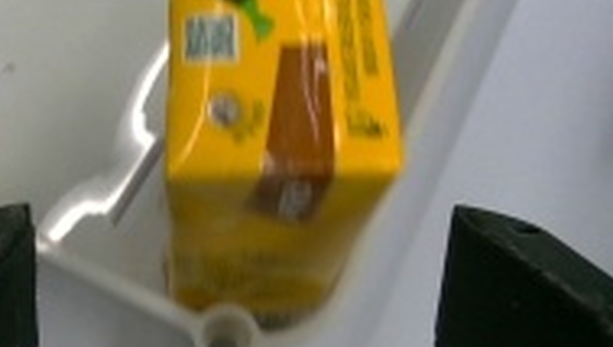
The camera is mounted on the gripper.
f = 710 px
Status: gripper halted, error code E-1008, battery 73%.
1. For this image, determine the depth of pixel (111, 192). (Unit: cm) Just the number.
22.7
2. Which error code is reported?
The error code is E-1008.
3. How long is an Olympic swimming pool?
50 metres
4. How far from the camera would you say pixel (303, 319) is? (Unit: cm) Just the number.
19.8
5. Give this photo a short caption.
Yellow carton in a white tray
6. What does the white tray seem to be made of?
It looks like it's made of glossy plastic.
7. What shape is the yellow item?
It's a rectangular box shape.
